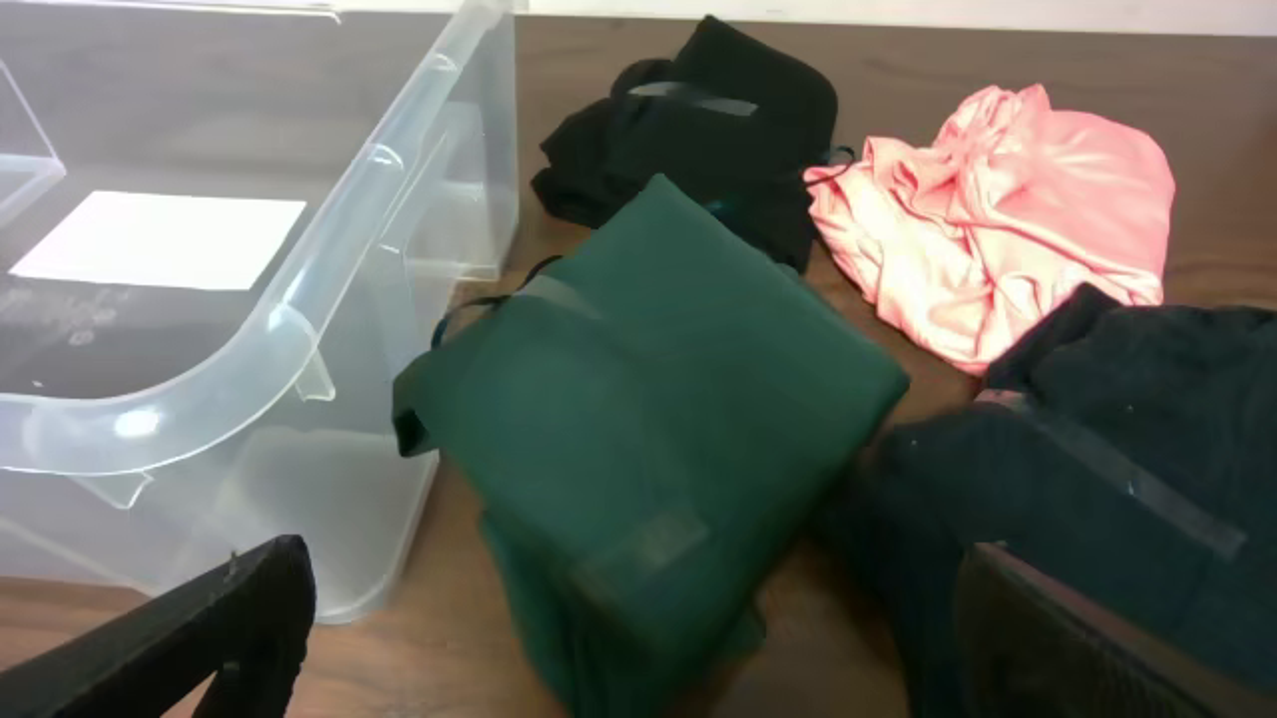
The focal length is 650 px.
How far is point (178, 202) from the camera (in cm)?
35.8
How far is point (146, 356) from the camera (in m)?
0.283
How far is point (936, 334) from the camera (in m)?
0.287
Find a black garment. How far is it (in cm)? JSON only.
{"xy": [729, 132], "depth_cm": 34.7}
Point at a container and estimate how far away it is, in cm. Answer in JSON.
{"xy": [196, 439], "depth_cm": 10.9}
